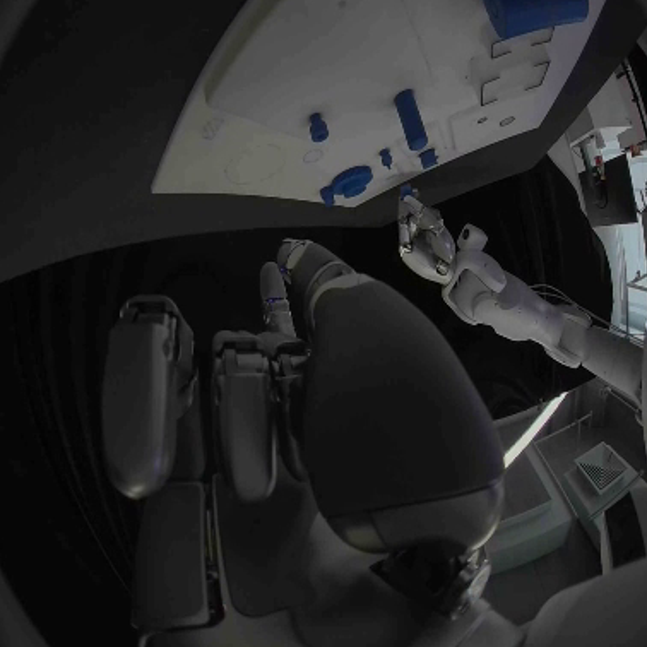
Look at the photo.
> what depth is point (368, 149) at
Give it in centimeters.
24.1 centimeters
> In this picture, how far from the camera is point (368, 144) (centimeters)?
23.0 centimeters
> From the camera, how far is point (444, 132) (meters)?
0.227 meters
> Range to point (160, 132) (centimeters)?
11.6 centimeters
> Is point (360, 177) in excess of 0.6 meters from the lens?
no
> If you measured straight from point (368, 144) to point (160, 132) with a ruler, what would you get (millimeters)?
212 millimeters
